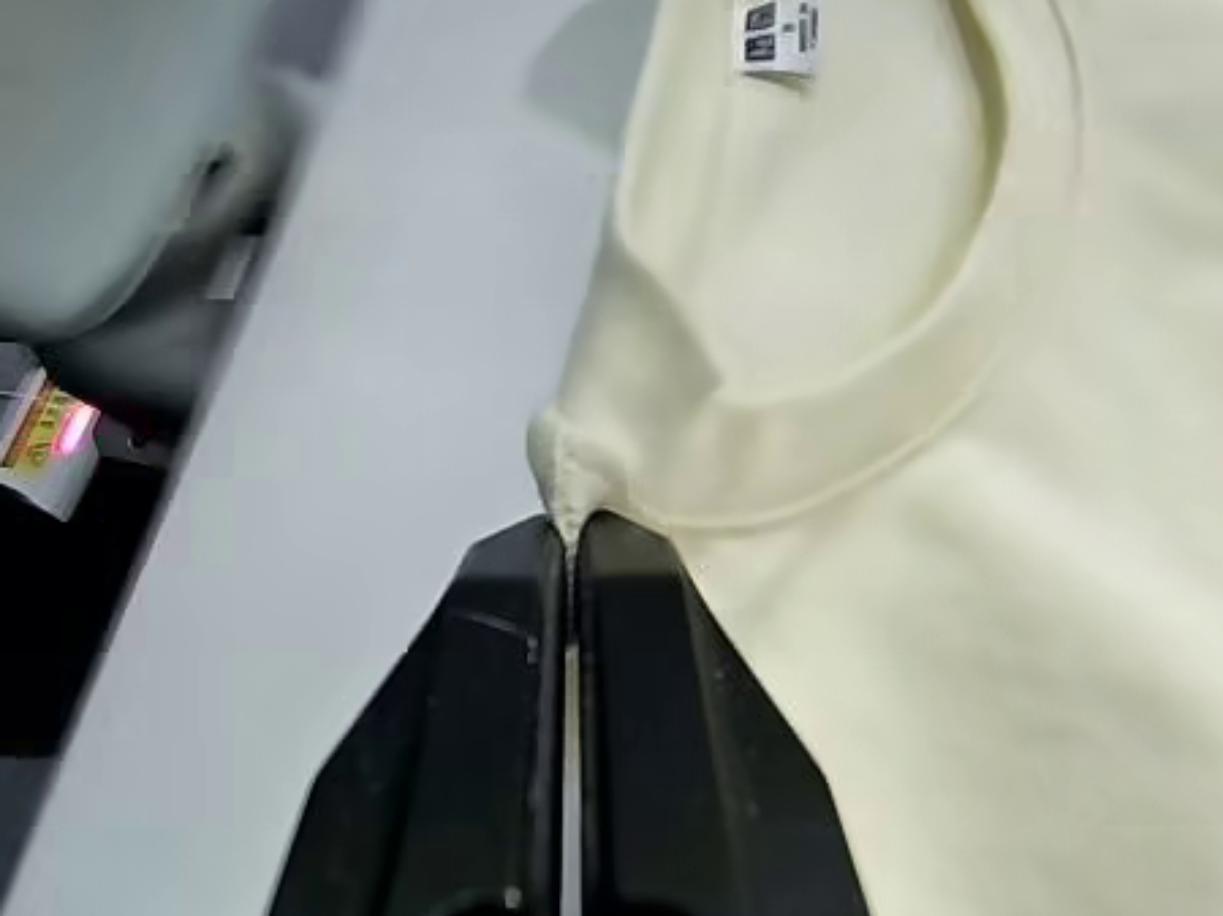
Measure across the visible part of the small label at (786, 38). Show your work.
Real size: about 1.5 cm
Edge pixels: (735, 38), (816, 38)
Size in pixels = 816 - 735 = 81 px
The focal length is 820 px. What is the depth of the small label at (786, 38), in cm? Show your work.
Distance = focal length * real size / size in pixels = 820 * 1.5 / 81 = 15.2 cm
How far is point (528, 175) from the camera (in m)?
0.18
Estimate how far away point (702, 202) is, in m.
0.14
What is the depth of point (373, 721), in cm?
6.4
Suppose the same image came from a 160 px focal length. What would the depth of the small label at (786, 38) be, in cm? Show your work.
Distance = focal length * real size / size in pixels = 160 * 1.5 / 81 = 3.0 cm
